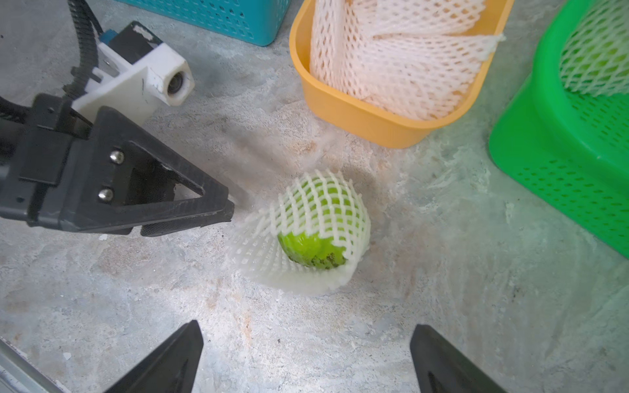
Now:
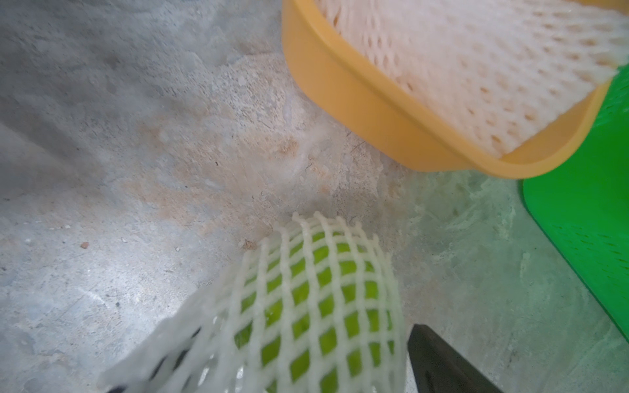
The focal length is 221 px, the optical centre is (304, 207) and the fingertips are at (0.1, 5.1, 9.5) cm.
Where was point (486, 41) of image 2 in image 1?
[404, 67]
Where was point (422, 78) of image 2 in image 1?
[377, 93]
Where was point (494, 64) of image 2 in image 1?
[410, 77]
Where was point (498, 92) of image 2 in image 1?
[415, 89]
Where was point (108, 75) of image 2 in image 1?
[222, 124]
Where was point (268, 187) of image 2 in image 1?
[300, 169]
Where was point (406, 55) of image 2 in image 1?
[368, 84]
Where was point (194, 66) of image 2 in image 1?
[260, 114]
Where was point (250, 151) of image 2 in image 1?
[289, 151]
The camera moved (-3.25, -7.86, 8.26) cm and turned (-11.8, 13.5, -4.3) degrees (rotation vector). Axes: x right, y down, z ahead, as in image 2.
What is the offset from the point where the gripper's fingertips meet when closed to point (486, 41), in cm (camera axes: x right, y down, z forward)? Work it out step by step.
Same point in image 1: (404, 67)
Lens distortion: small
With the camera's turn undone = (404, 67) rotated by (11.8, -13.5, 4.3) degrees = (369, 17)
Shift in x = 369 − 486 = -117 px
Pixels from centre = 369 − 304 = 65 px
Depth = (focal length × move right − pixels from centre × move ahead) ÷ shift = (221 × (-3.25) − 65 × 8.26) ÷ (-117) = (-718.25 − 536.9) ÷ (-117) = -1255.15 ÷ (-117) = 10.7 cm
Right of the camera ≈ 8.8 cm
Down from the camera ≈ -7.5 cm
From the fingertips = (right, down, depth) − fingertips = (8.8, -7.5, 10.7) − (0.1, 5.1, 9.5) = (8.7, -12.6, 1.2) cm
Between the fingers? no
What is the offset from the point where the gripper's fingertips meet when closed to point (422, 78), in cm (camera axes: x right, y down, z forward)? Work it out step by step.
Same point in image 1: (377, 93)
Lens distortion: small
With the camera's turn undone = (377, 93) rotated by (11.8, -13.5, 4.3) degrees = (339, 41)
Shift in x = 339 − 422 = -83 px
Pixels from centre = 339 − 304 = 35 px
Depth = (focal length × move right − pixels from centre × move ahead) ÷ shift = (221 × (-3.25) − 35 × 8.26) ÷ (-83) = (-718.25 − 289.1) ÷ (-83) = -1007.35 ÷ (-83) = 12.1 cm
Right of the camera ≈ 6.4 cm
Down from the camera ≈ -6.6 cm
From the fingertips = (right, down, depth) − fingertips = (6.4, -6.6, 12.1) − (0.1, 5.1, 9.5) = (6.3, -11.7, 2.6) cm
Between the fingers? no
